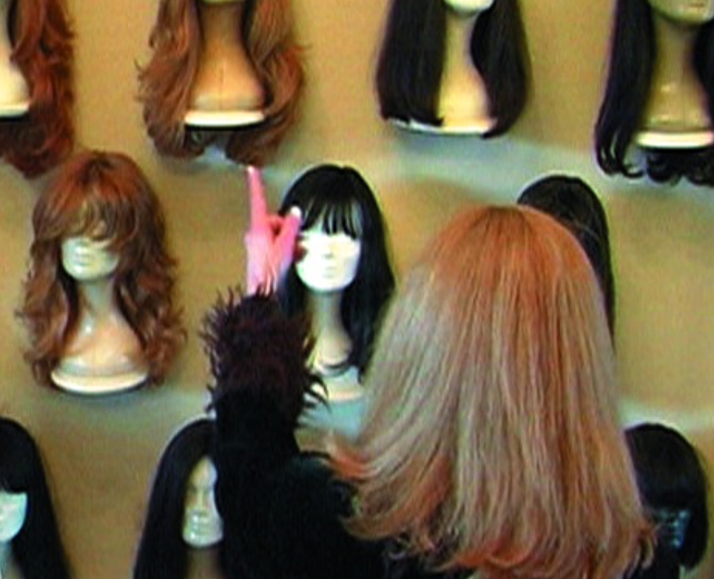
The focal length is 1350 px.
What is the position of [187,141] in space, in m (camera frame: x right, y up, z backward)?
(-0.26, 0.23, -2.07)

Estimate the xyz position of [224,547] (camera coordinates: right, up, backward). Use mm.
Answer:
(-211, -410, -2157)

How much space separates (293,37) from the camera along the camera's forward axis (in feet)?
6.85

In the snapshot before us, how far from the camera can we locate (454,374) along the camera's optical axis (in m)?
1.37

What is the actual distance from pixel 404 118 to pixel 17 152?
60cm

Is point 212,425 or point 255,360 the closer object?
point 255,360

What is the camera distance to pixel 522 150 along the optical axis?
218 cm

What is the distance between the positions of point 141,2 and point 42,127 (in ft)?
0.82

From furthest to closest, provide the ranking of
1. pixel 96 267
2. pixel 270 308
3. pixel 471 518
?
pixel 96 267
pixel 270 308
pixel 471 518

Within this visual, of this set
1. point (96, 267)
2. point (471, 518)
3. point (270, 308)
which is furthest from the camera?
point (96, 267)

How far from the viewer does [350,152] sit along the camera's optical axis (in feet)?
7.09

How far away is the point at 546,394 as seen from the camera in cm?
137

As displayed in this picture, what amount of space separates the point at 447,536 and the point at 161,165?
981 mm

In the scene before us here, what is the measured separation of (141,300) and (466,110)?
58 centimetres

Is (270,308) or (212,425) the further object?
(212,425)

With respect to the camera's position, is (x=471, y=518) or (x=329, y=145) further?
(x=329, y=145)

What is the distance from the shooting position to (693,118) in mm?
2078

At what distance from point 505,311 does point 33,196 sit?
103 centimetres

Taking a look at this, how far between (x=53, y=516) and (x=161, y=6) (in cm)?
83

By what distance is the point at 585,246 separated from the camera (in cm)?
207

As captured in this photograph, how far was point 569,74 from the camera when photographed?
2166 mm

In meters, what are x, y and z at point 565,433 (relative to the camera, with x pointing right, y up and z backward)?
(0.21, -0.15, -1.38)

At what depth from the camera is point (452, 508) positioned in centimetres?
137
